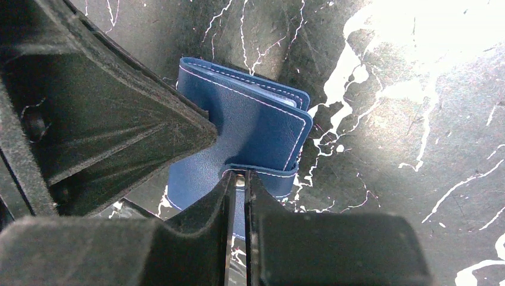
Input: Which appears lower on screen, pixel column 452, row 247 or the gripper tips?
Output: pixel column 452, row 247
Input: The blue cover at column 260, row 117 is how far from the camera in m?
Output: 0.136 m
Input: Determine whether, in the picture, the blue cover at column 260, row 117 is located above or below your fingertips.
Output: above
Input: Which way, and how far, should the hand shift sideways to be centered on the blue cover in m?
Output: right by 0.012 m
